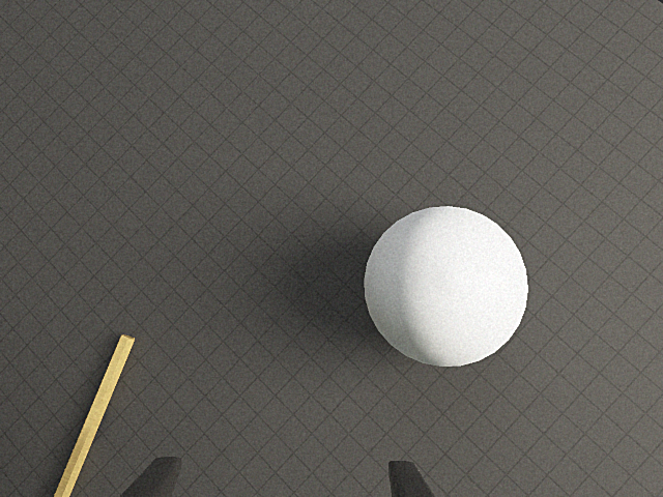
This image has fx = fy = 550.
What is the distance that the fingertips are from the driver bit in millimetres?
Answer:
131
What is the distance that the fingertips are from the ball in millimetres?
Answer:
74
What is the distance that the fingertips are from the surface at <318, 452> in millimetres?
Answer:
88
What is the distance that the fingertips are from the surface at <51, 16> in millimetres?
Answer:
265
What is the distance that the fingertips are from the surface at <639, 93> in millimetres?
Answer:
216
